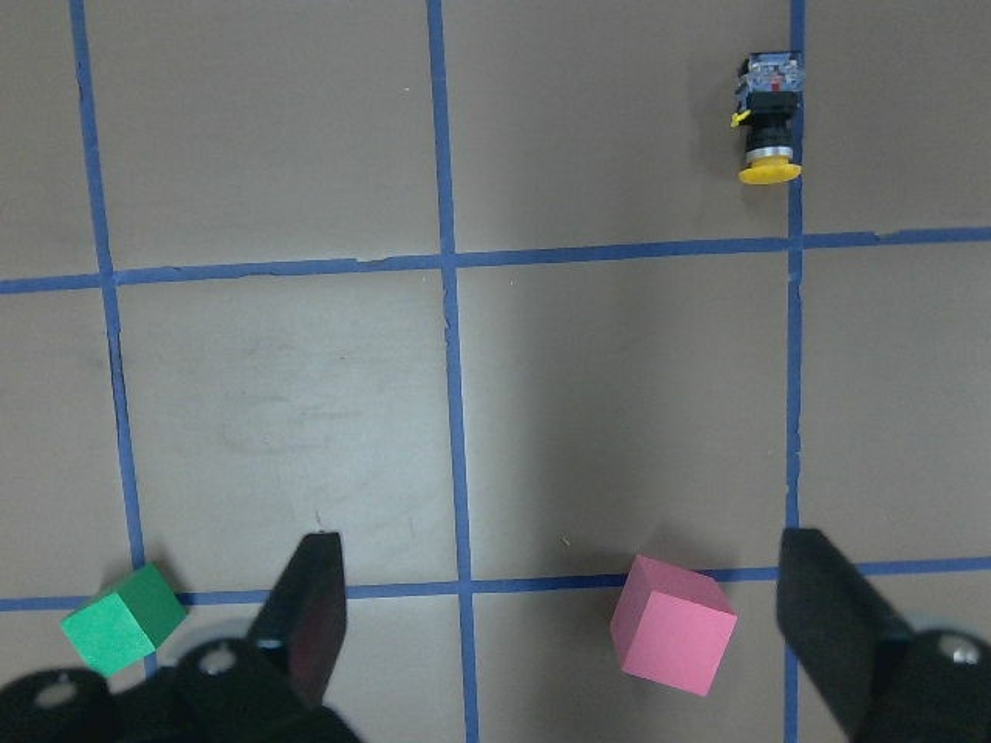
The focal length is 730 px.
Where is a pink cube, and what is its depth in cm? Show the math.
Pixel: (672, 623)
Opposite edges: (617, 608), (727, 644)
Size in the image = √((727 - 617)² + (644 - 608)²) = 116 px
Actual size ≈ 7.7 cm
Distance = focal length × actual size / size in the image = 730 × 7.7 / 116 = 48.5 cm
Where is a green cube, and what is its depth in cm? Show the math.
Pixel: (126, 623)
Opposite edges: (104, 591), (148, 653)
Size in the image = √((148 - 104)² + (653 - 591)²) = 76 px
Actual size ≈ 5.2 cm
Distance = focal length × actual size / size in the image = 730 × 5.2 / 76 = 49.9 cm
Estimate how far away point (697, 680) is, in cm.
47.3
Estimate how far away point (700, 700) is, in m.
0.539
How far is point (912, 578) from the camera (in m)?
0.527
